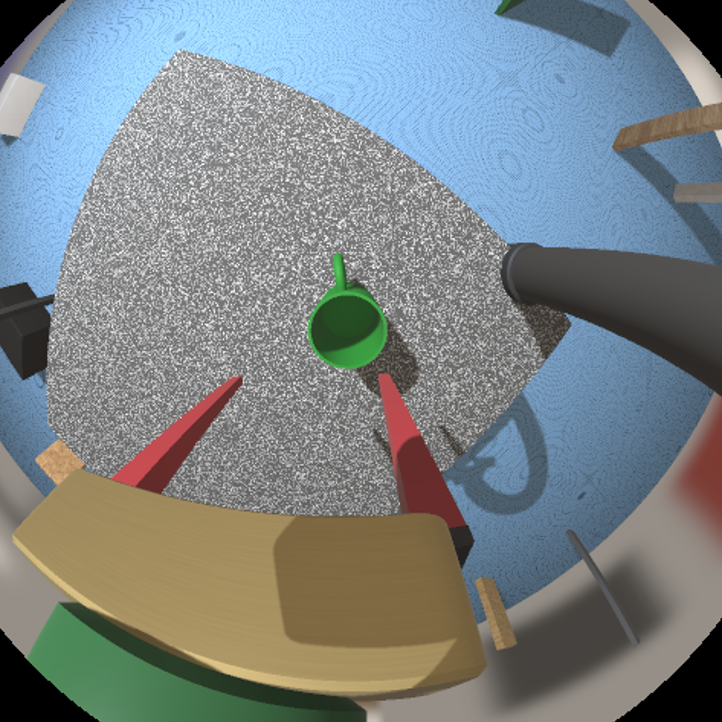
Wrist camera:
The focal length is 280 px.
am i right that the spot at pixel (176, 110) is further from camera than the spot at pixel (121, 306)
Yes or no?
No.
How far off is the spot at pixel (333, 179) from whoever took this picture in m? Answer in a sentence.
That's 0.299 m.
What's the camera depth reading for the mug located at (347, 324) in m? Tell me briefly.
0.362 m, roughly.
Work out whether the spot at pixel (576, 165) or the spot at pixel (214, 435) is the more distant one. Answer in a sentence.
The more distant is the spot at pixel (576, 165).
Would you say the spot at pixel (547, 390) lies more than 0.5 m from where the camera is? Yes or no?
Yes.
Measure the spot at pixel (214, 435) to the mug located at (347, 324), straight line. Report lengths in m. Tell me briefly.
Looks like 0.294 m.
